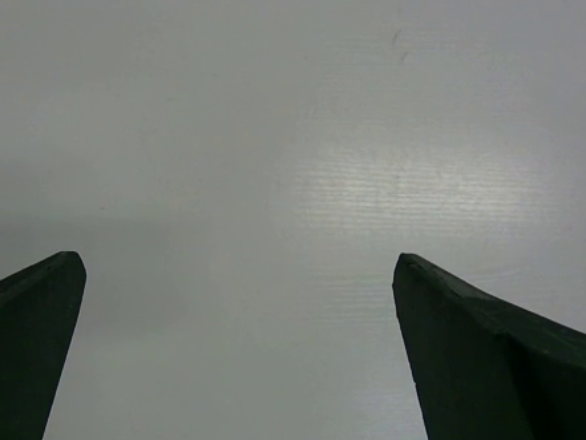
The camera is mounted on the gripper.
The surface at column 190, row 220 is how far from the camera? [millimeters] Roughly 382 millimeters from the viewpoint.
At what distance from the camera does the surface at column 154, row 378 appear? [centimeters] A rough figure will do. Somewhere near 38 centimeters.
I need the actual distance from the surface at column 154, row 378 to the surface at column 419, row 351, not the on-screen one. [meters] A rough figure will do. Roughly 0.30 meters in a straight line.
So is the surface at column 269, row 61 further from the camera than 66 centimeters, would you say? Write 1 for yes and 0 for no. 0
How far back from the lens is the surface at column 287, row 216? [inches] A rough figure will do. Roughly 15 inches.
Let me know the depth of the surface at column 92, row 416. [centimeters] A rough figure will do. That's 38 centimeters.
